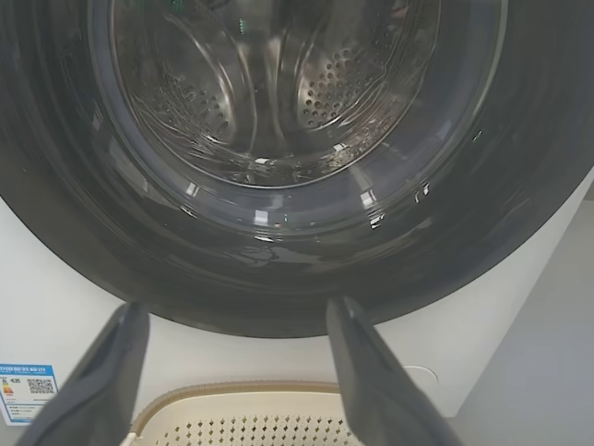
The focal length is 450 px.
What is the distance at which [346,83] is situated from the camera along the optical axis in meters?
0.398

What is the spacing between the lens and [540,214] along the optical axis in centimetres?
38.7

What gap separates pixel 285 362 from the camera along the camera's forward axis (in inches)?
19.82

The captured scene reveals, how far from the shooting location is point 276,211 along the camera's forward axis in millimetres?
418

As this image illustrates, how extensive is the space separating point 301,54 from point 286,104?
0.044 meters

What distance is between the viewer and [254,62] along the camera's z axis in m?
0.377

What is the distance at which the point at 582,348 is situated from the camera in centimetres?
80.8

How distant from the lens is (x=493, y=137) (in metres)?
0.368

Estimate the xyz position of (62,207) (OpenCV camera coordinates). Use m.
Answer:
(-0.175, -0.012, 0.327)

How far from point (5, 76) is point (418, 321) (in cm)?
43.6

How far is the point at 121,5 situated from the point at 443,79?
250mm

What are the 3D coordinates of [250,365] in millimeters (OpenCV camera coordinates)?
(-51, 156, 495)

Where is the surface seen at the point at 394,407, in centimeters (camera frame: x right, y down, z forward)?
(1.7, 3.3, 8.3)

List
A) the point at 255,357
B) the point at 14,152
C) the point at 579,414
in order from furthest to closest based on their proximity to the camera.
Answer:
1. the point at 579,414
2. the point at 255,357
3. the point at 14,152

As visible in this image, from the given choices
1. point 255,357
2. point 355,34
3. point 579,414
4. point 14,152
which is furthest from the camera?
point 579,414

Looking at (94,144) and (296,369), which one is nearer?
(94,144)

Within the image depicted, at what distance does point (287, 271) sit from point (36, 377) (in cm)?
29.6

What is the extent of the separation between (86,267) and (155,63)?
0.564 ft

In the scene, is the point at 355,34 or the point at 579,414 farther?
the point at 579,414

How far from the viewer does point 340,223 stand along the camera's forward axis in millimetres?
411

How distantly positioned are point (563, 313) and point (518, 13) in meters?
0.723

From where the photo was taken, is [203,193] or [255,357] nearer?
[203,193]

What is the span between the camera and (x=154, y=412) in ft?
1.410
